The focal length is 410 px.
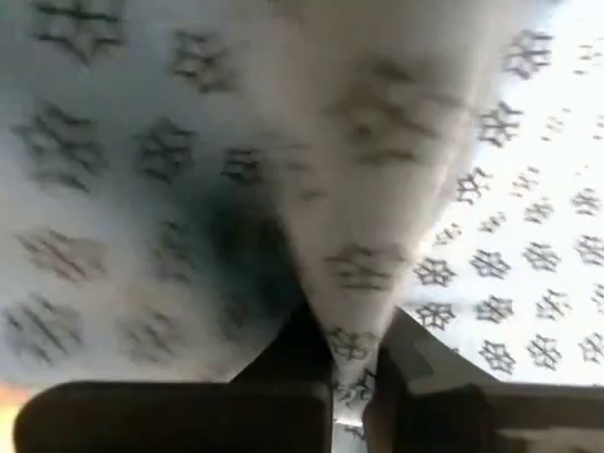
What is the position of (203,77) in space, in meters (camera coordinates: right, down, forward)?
(-0.018, -0.026, 0.072)

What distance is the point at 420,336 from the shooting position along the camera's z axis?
75 mm

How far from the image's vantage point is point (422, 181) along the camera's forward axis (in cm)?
8.1

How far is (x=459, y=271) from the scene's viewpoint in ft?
0.377

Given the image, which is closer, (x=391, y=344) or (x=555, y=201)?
(x=391, y=344)

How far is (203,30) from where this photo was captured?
0.069m

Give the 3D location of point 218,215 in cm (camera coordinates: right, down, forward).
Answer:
(-1.7, -0.2, 8.4)

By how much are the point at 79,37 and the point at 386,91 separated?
5.2 centimetres

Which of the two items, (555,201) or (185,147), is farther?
(555,201)

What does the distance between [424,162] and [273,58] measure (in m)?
0.034

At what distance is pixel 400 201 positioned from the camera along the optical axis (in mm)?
81

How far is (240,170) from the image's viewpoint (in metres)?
0.080

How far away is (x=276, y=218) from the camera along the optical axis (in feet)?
0.276

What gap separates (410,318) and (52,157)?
75mm

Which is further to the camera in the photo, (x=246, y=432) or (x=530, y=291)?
(x=530, y=291)

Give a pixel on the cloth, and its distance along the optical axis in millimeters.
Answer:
(347, 341), 77 millimeters

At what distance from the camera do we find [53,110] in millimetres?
69

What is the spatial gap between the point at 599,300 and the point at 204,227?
0.395ft
